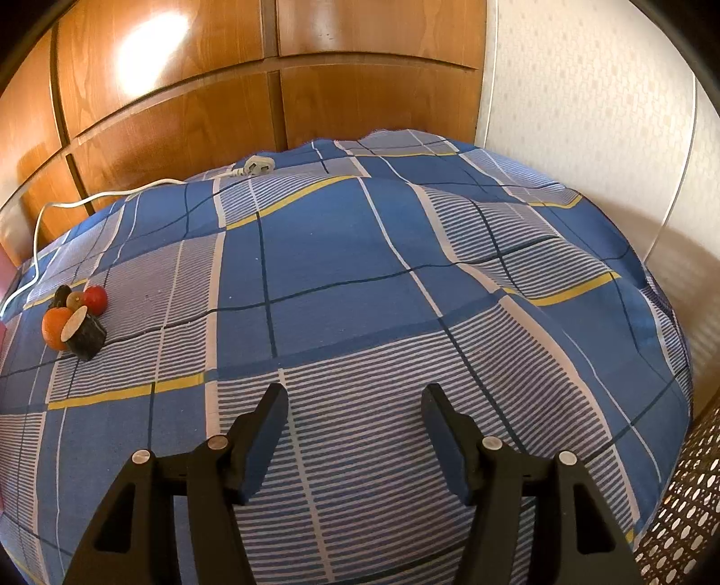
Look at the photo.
Need the farther of pixel (x=134, y=179) and pixel (x=171, y=452) from the camera.
pixel (x=134, y=179)
Give the 3D distance separating pixel (x=500, y=413) and pixel (x=120, y=325). Report lengths in centimeters. Just the number.
25.2
Is pixel (x=120, y=325) nearer to the camera than pixel (x=392, y=409), or the other way round?
pixel (x=392, y=409)
